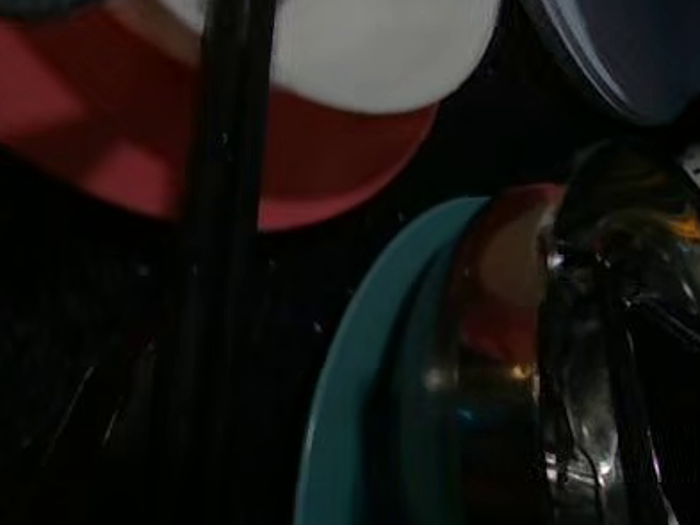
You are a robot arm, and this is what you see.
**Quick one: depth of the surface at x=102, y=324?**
Roughly 6.0 inches

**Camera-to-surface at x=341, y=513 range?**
Roughly 7.0 inches

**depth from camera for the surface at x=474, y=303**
Roughly 6.8 inches

